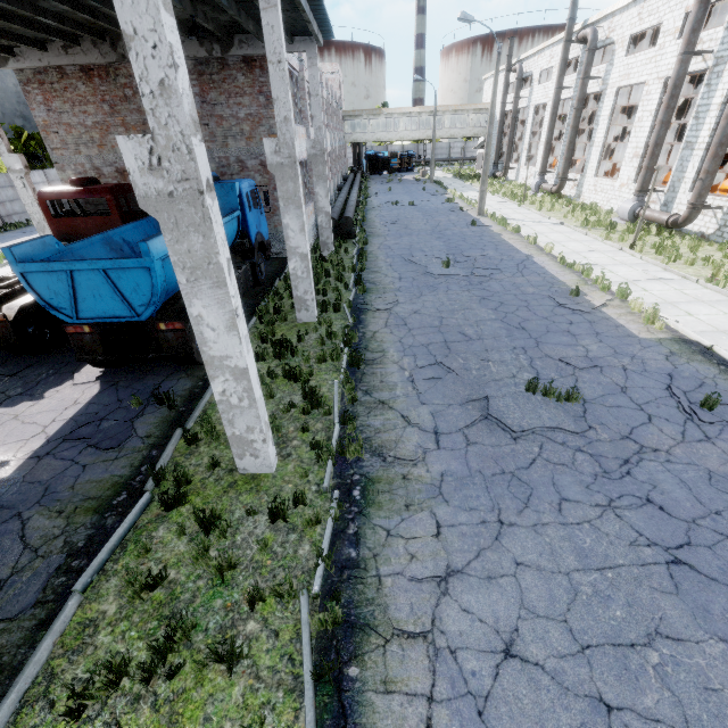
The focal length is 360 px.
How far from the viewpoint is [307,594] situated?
442 cm

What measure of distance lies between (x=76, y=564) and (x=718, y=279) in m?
18.9

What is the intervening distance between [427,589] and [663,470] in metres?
4.42

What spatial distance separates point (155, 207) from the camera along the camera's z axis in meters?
3.99

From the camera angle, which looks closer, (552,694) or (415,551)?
(552,694)

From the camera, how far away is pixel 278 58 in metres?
7.97

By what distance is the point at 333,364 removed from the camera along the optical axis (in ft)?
29.8

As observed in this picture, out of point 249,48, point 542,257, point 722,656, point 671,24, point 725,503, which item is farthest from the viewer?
point 671,24

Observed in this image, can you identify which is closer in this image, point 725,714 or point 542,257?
point 725,714

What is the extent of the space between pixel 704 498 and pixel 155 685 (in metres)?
7.52

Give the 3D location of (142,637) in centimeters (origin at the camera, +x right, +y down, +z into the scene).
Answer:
(-253, 313, 416)

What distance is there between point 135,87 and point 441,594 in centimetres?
1983

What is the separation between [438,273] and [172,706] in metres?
13.8

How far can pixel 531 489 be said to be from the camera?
566cm

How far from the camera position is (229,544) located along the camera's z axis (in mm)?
5098

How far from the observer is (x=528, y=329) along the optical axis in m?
10.3

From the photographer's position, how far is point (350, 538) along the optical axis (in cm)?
509

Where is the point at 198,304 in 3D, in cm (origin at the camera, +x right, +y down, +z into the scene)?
(-208, -75, 458)

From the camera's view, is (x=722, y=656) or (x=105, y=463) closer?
(x=722, y=656)

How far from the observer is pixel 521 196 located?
30.6 metres

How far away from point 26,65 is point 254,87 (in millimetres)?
8262

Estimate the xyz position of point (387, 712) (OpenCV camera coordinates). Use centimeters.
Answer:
(23, 338, 353)

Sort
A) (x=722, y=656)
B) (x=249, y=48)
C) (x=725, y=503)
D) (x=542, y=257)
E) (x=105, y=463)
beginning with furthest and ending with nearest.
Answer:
(x=542, y=257)
(x=249, y=48)
(x=105, y=463)
(x=725, y=503)
(x=722, y=656)
